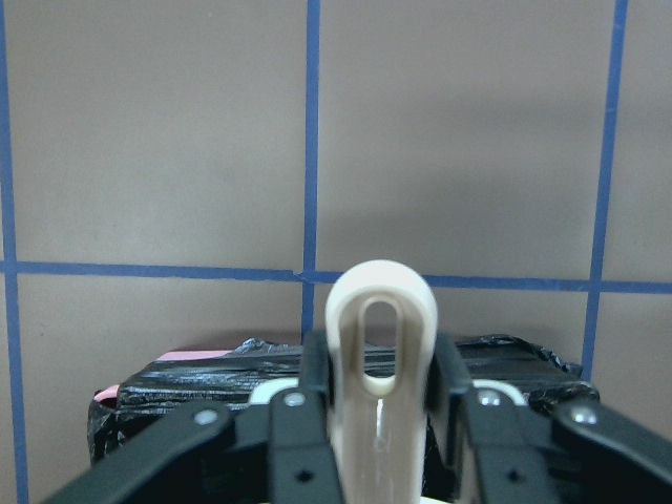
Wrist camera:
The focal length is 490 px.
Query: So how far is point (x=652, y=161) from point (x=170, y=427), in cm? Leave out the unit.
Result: 40.3
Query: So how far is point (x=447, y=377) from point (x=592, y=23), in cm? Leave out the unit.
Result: 35.2
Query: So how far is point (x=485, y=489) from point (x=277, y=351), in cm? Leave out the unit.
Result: 27.6
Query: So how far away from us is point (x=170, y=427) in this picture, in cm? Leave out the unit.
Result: 9.8
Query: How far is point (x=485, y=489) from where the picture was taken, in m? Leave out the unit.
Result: 0.078
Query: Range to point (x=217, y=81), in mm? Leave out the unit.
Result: 360
